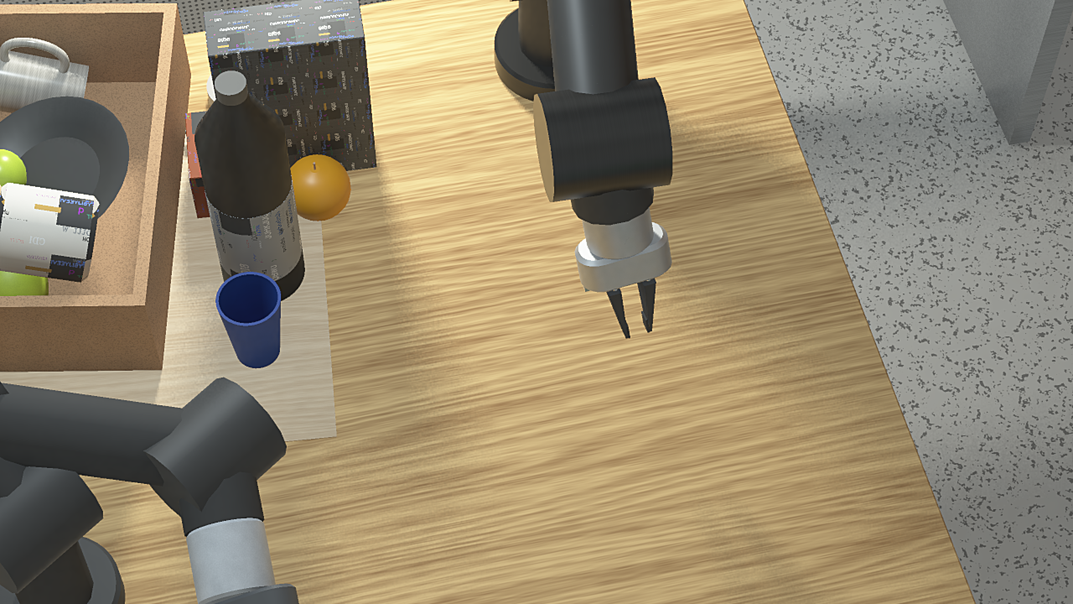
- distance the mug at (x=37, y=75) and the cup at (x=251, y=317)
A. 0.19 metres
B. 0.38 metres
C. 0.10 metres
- B
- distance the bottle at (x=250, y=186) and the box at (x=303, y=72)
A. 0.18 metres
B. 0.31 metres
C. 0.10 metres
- A
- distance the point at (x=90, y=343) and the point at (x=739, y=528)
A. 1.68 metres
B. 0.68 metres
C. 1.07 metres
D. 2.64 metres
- B
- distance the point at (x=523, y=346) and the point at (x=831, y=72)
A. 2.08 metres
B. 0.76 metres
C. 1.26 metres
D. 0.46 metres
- C
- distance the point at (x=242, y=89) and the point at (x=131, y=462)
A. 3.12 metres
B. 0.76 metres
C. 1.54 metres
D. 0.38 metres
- D
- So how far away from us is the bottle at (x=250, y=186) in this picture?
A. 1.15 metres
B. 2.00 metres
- B
